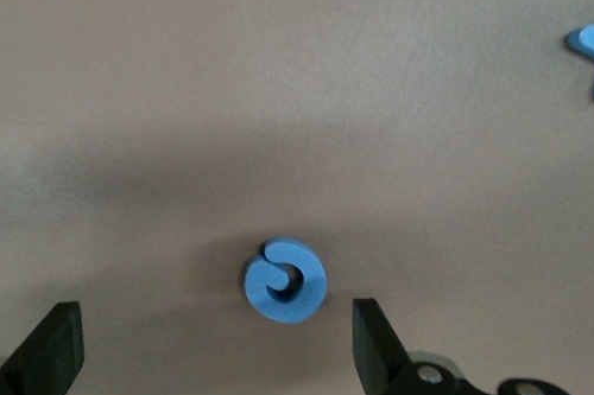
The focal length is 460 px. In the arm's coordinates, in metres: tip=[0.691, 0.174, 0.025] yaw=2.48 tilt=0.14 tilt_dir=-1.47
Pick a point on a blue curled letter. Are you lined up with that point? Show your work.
Blue curled letter: at (278, 298)
Where the gripper would land: (228, 281)
Gap right in the image ≈ 0.021 m
Gap up in the image ≈ -0.005 m
Image right, in the arm's axes = (cos(yaw), sin(yaw)) = (cos(2.48), sin(2.48)) = (-0.789, 0.614)
Image up, in the arm's axes = (-sin(yaw), cos(yaw)) = (-0.614, -0.789)
Move = gap right · image right + gap up · image up = 0.021 · (-0.789, 0.614) + (-0.005) · (-0.614, -0.789) = (-0.013, 0.017) m
New position = tip + move = (0.691, 0.174) + (-0.013, 0.017) = (0.678, 0.191) m
Length of the move = √((-0.013)² + 0.017²) = 0.021 m
Lined up (within 0.02 m)? 0.021 ≥ 0.02, so no
